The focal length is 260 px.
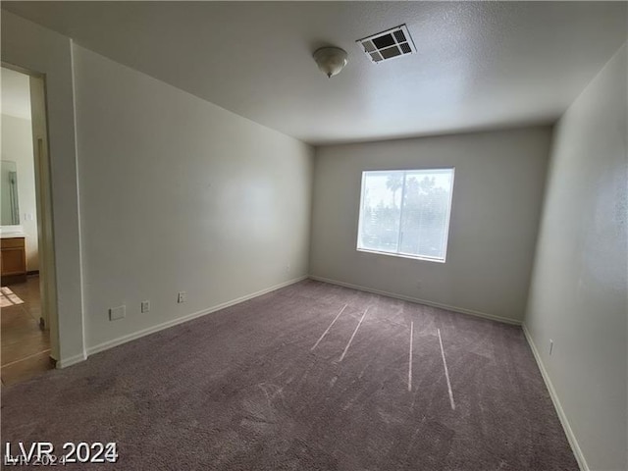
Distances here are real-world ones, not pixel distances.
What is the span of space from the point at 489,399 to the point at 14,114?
23.4ft

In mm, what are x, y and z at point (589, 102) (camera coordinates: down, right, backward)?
(-1094, 2264, -2131)

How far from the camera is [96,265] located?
2307mm

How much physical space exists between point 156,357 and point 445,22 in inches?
133

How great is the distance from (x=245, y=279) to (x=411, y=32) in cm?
338

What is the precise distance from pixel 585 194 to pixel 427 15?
5.90 feet

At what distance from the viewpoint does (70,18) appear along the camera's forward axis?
174 centimetres

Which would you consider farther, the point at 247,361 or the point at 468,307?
the point at 468,307

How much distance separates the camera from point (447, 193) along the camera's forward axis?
3.90 meters

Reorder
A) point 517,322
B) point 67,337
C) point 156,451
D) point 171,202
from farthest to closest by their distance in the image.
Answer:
1. point 517,322
2. point 171,202
3. point 67,337
4. point 156,451

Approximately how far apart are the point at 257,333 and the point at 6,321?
272 centimetres

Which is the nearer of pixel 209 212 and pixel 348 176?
pixel 209 212

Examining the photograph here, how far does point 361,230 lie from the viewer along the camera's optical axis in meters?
4.69

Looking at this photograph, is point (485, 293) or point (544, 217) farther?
point (485, 293)

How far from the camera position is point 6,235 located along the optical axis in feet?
13.2

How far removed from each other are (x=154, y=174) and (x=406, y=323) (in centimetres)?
342

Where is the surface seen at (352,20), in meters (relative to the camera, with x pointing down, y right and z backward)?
(-1.32, 0.24, -1.59)

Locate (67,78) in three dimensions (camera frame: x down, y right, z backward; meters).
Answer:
(-1.22, -1.91, -2.00)

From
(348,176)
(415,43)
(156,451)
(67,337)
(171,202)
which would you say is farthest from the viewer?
(348,176)

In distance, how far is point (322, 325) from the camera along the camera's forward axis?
3.20m

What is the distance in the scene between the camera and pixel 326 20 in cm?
161

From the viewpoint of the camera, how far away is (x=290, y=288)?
455 centimetres

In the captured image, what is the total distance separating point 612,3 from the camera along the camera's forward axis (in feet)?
4.51
